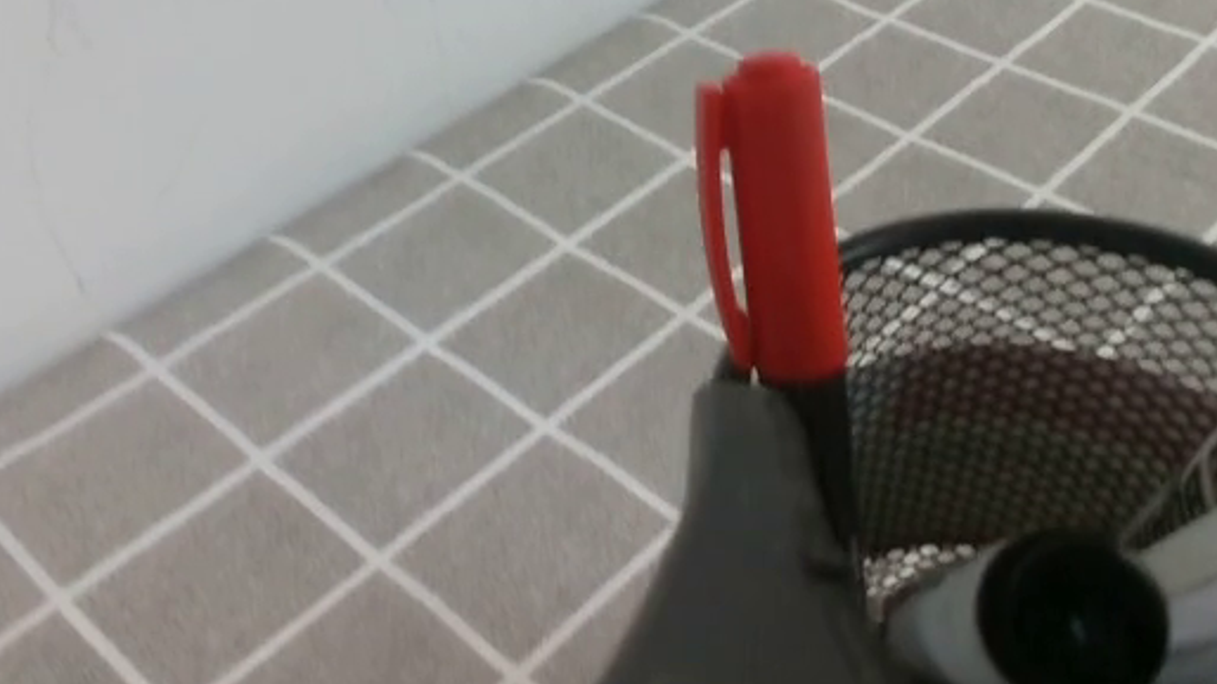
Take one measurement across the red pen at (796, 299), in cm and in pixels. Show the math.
Physical size ≈ 1.5 cm
Edges: (719, 308), (839, 295)
Apparent size = √((839 - 719)² + (308 - 295)²) = 121 px
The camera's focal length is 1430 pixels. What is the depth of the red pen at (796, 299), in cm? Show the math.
Distance = focal length · physical size / apparent size = 1430 · 1.5 / 121 = 17.7 cm
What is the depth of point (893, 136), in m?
0.395
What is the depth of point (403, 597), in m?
0.285
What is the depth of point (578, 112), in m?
0.413
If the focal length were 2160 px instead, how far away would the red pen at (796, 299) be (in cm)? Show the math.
Distance = focal length · physical size / apparent size = 2160 · 1.5 / 121 = 26.8 cm
